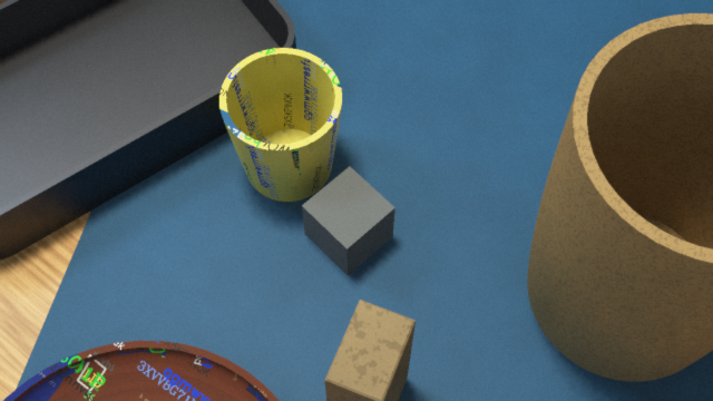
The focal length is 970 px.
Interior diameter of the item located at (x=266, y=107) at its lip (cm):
4.9
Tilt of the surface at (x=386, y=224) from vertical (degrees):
0
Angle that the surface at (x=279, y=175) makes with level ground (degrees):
84
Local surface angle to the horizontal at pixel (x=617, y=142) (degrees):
88
